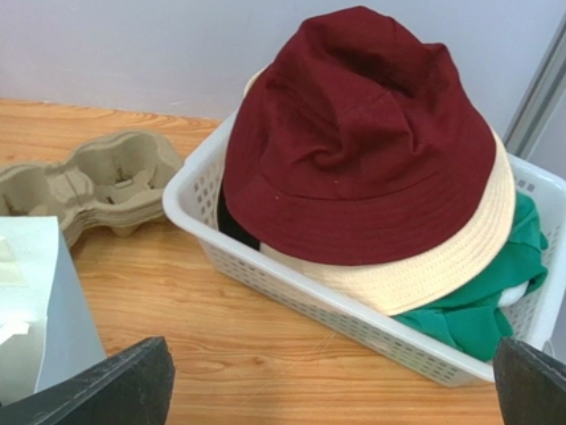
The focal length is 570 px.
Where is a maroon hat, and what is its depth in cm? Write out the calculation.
Pixel: (361, 150)
Edges: (306, 260), (417, 39)
Apparent size = sqrt((417 - 306)^2 + (260 - 39)^2) = 247 px
Physical size: about 19.1 cm
Distance from the camera = focal length * physical size / apparent size = 570 * 19.1 / 247 = 44.1 cm
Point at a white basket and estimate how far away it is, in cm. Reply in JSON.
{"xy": [447, 366], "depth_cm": 48.6}
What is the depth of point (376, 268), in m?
0.461
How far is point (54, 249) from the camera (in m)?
0.273
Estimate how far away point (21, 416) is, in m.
0.092
